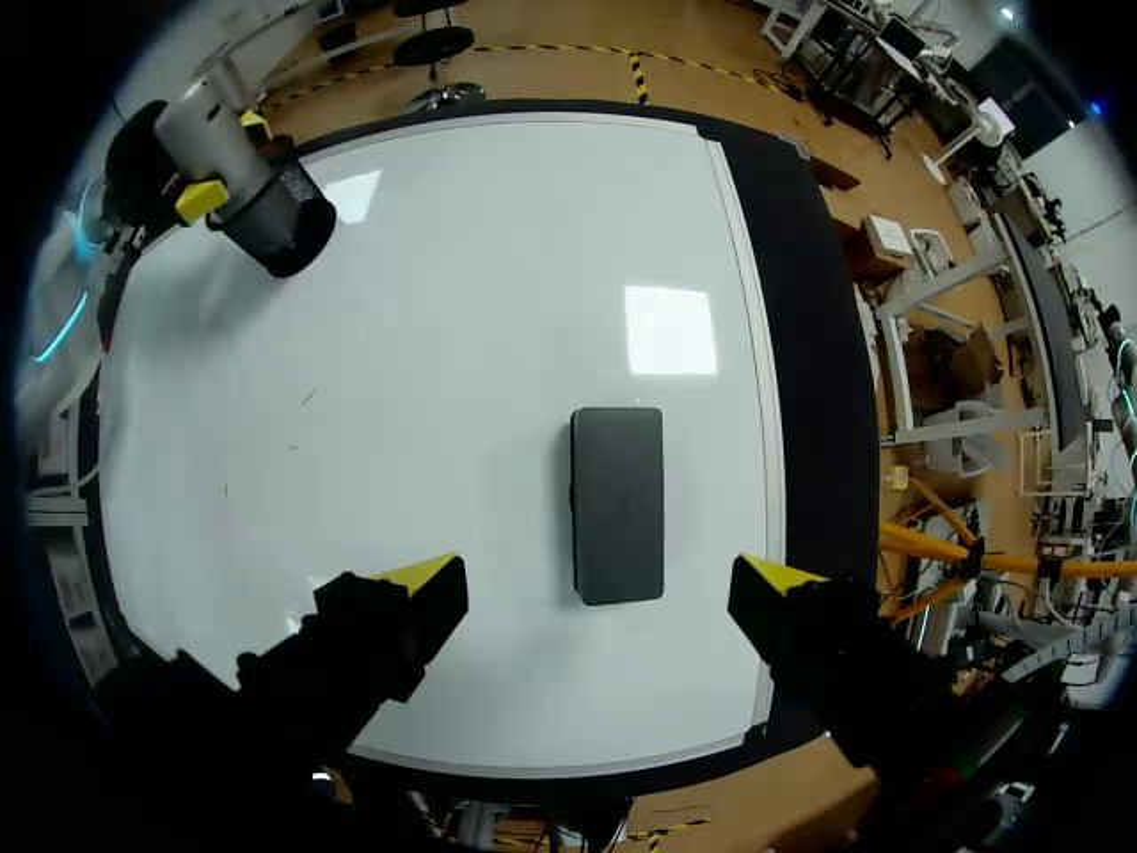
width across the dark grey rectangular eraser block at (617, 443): 5 cm
